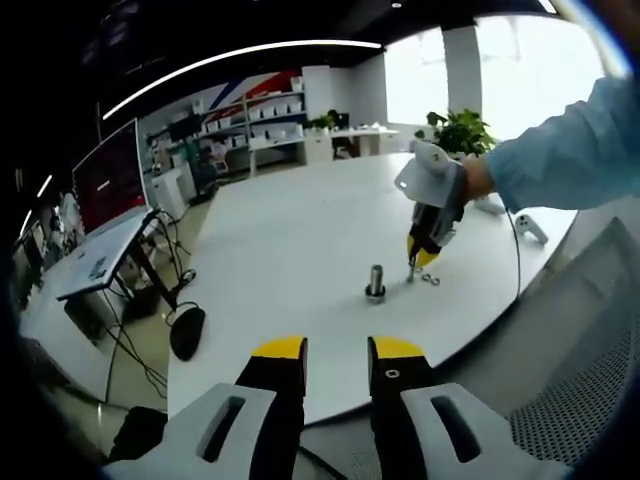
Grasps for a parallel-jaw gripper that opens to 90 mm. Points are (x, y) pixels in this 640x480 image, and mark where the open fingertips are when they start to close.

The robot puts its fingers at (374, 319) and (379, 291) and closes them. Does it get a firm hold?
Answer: No

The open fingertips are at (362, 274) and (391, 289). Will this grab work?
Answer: Yes

